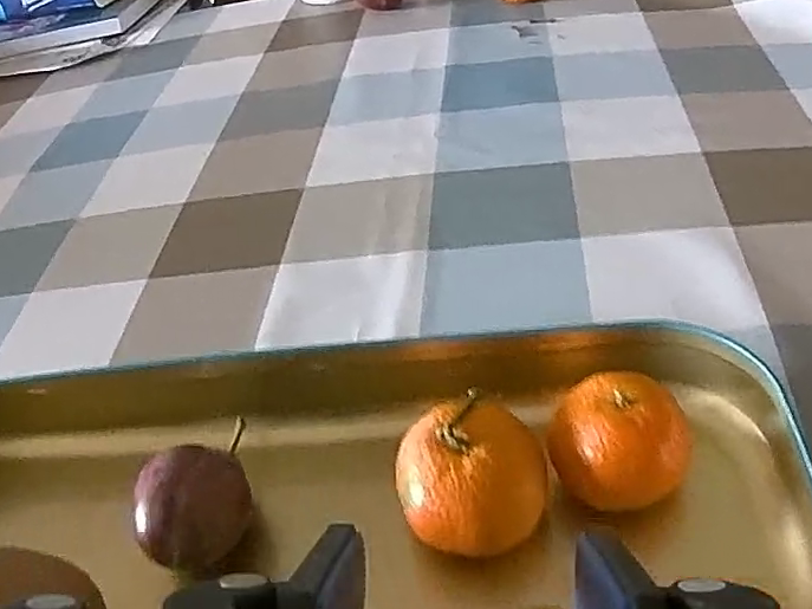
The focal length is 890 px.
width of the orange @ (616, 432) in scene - 0.04 m
